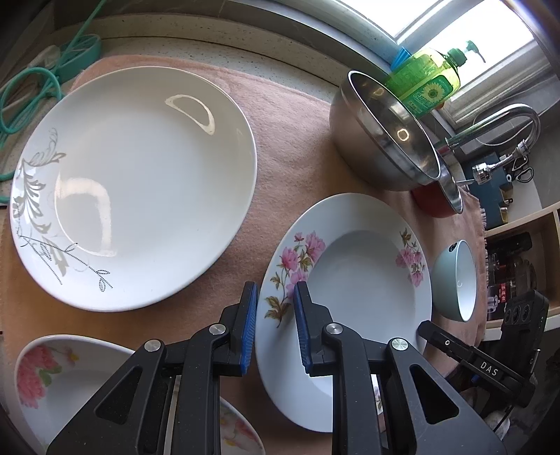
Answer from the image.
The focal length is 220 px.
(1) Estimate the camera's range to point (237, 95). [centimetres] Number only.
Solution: 18.0
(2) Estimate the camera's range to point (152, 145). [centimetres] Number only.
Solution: 13.0
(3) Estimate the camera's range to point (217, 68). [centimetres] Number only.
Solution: 18.2
